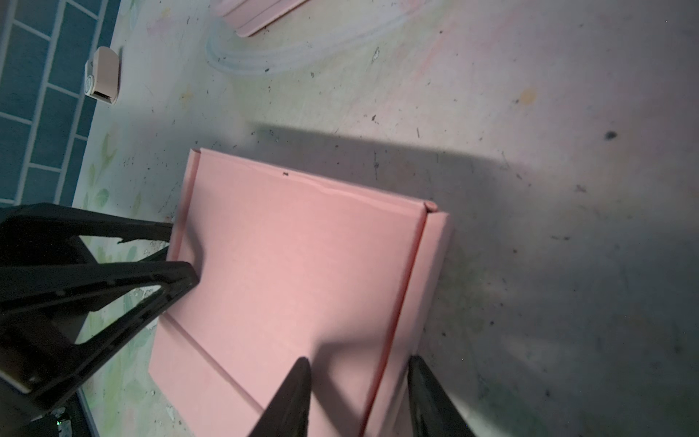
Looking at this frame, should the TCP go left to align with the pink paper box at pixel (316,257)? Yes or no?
yes
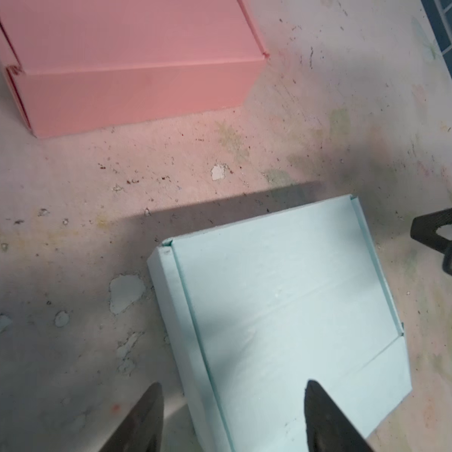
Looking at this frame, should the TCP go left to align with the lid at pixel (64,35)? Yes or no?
yes
